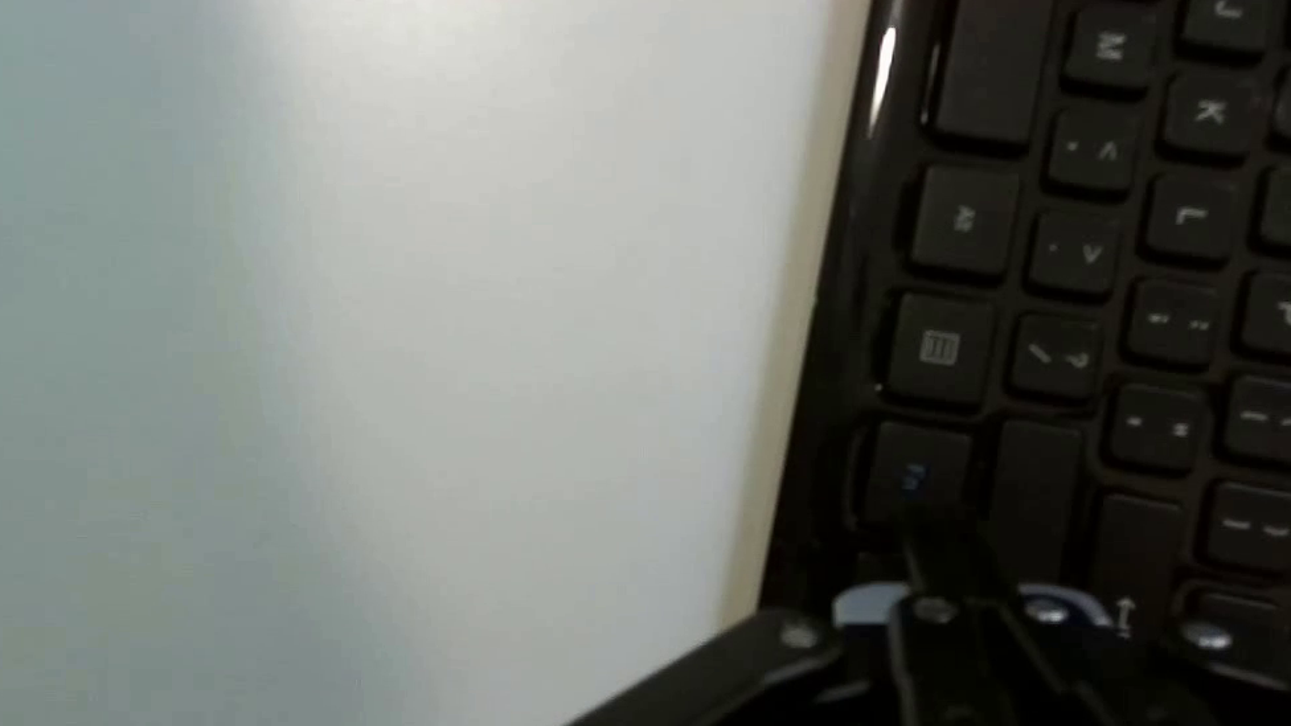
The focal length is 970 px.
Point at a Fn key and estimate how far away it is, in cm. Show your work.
Pixel: (913, 471)
Edges: (868, 470), (964, 487)
Apparent size = √((964 - 868)² + (487 - 470)²) = 97 px
Actual size ≈ 1.7 cm
Depth = focal length × actual size / apparent size = 970 × 1.7 / 97 = 17.0 cm
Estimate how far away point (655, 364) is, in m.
0.190
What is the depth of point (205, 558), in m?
0.188
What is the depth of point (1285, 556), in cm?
16.8
